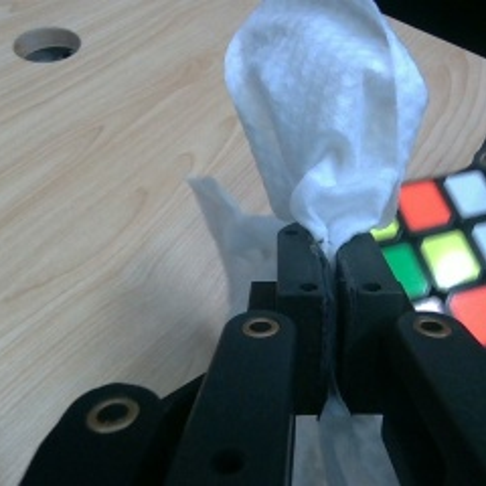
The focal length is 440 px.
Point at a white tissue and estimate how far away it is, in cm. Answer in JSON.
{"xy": [325, 86], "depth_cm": 9.8}
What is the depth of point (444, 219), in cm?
14.0
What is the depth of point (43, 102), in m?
0.308
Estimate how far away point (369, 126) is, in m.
0.100
